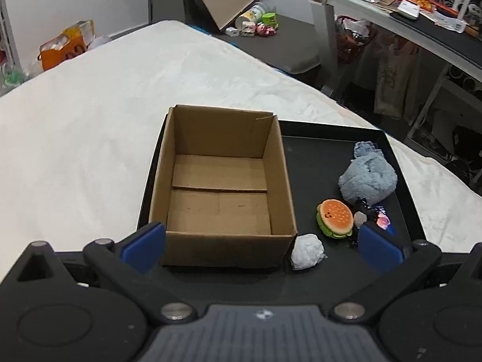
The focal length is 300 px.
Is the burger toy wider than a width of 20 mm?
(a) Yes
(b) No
a
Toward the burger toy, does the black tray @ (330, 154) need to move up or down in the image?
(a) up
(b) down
b
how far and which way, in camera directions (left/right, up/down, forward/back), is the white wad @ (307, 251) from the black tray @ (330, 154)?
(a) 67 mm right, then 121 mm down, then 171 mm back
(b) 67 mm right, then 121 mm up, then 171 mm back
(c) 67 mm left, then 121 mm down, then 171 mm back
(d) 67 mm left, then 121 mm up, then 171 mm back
c
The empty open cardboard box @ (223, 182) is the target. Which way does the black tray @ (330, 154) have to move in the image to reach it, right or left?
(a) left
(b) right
a
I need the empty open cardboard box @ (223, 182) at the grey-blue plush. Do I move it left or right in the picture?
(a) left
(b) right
b
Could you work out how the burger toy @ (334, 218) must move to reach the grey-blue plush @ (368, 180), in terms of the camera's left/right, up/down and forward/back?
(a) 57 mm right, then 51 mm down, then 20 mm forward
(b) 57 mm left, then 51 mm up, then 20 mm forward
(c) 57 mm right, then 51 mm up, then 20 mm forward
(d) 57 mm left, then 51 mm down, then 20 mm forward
c
